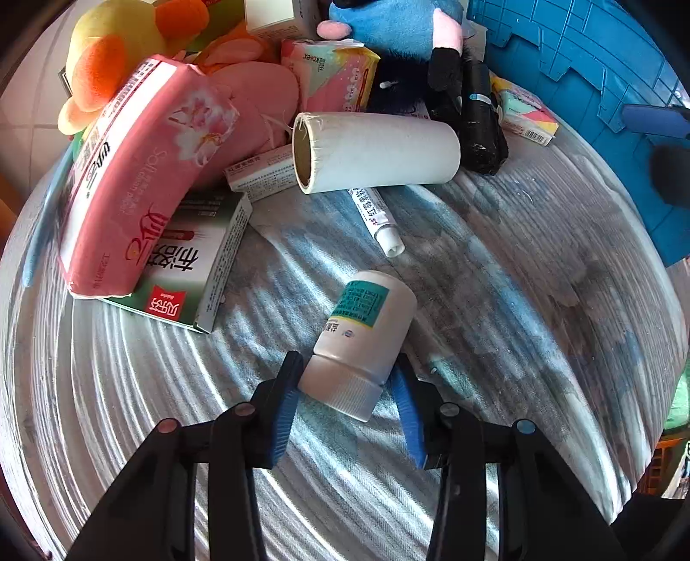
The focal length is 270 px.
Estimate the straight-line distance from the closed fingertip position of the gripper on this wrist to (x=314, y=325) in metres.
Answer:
0.024

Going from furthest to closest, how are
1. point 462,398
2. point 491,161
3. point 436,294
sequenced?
point 491,161
point 436,294
point 462,398

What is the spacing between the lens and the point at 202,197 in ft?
0.459

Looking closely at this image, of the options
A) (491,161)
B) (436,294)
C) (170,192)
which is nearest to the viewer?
(170,192)

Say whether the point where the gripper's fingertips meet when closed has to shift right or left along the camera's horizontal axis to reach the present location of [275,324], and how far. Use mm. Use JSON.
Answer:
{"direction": "left", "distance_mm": 35}

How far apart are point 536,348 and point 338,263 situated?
0.131 metres

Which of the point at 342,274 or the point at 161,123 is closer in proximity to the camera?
the point at 161,123

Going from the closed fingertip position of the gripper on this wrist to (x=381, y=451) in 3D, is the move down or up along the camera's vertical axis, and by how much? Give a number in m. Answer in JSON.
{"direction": "down", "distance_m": 0.040}

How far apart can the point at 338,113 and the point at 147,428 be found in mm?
202

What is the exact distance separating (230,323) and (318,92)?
15.0cm

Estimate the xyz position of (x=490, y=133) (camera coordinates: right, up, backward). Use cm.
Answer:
(11.2, 12.3, -15.5)

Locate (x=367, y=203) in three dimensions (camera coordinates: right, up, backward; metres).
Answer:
(0.013, 0.052, -0.149)

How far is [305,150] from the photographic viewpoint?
0.139 meters

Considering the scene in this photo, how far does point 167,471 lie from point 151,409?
90mm

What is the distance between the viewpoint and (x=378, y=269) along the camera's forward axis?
14.6 cm

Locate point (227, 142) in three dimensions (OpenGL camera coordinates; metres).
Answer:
(-0.068, 0.087, -0.125)

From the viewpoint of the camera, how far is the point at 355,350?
0.097 m

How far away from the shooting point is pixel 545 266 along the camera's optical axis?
0.495 feet

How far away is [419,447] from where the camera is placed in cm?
6.6

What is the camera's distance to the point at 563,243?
0.161 m

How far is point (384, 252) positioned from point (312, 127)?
0.076 m

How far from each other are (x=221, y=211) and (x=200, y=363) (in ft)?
0.280

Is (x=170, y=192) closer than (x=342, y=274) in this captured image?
Yes

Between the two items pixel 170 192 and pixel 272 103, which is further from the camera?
pixel 272 103

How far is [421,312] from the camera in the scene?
0.137 metres

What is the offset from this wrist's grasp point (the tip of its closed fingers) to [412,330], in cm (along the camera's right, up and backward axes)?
(3.5, 1.5, -0.2)

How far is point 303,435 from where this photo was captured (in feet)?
0.365
